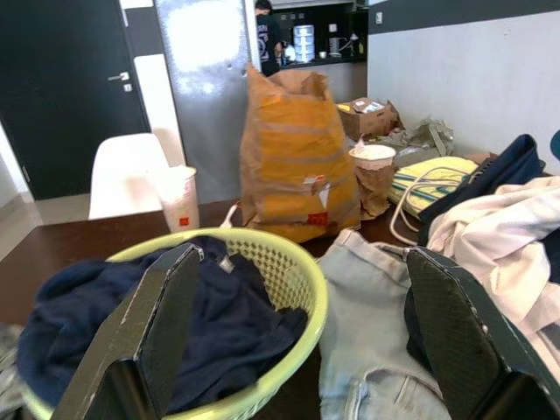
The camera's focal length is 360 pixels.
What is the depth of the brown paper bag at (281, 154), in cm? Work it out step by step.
Physical size ≈ 17.8 cm
Endpoints: (241, 154), (346, 154)
Size in the image = 346 - 241 = 105 px
Distance = focal length · physical size / size in the image = 360 · 17.8 / 105 = 61.0 cm
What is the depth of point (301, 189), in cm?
58.3
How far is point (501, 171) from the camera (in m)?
0.570
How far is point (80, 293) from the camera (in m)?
0.408
